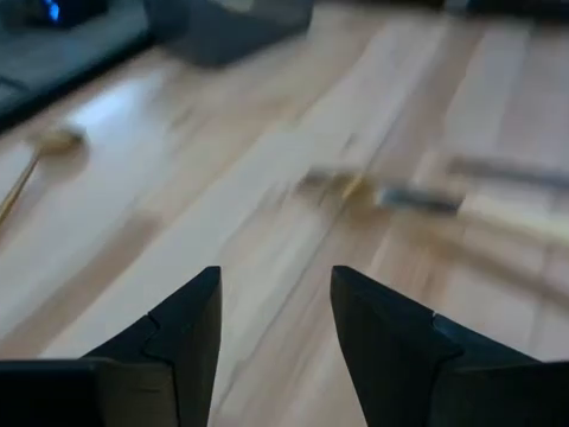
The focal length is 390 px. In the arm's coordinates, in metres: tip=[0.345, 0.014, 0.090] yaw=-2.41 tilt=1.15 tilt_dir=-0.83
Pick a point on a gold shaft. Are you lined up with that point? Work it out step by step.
Gold shaft: at (2, 211)
Spot straight below the gripper: (272, 412)
Error right in the image ≈ -0.195 m
Error up in the image ≈ 0.145 m
Image right, in the arm's axes = (cos(yaw), sin(yaw)) = (cos(-2.41), sin(-2.41)) = (-0.744, -0.668)
Image up, in the arm's axes = (-sin(yaw), cos(yaw)) = (0.668, -0.744)
Move = error right × image right + error up × image up = -0.195 × (-0.744, -0.668) + 0.145 × (0.668, -0.744) = (0.242, 0.022) m
Goal = tip + move = (0.345, 0.014) + (0.242, 0.022) = (0.587, 0.036) m
Distance to move = √(0.242² + 0.022²) = 0.243 m
Lined up (within 0.02 m)? 0.243 ≥ 0.02, so no
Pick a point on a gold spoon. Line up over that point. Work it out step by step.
Gold spoon: at (63, 140)
Spot straight below the gripper: (272, 412)
Error right in the image ≈ -0.171 m
Error up in the image ≈ 0.224 m
Image right, in the arm's axes = (cos(yaw), sin(yaw)) = (cos(-2.41), sin(-2.41)) = (-0.744, -0.668)
Image up, in the arm's axes = (-sin(yaw), cos(yaw)) = (0.668, -0.744)
Move = error right × image right + error up × image up = -0.171 × (-0.744, -0.668) + 0.224 × (0.668, -0.744) = (0.277, -0.052) m
Goal = tip + move = (0.345, 0.014) + (0.277, -0.052) = (0.622, -0.038) m
Distance to move = √(0.277² + (-0.052)²) = 0.282 m
Lined up to begin with (within 0.02 m)? 0.282 ≥ 0.02, so no
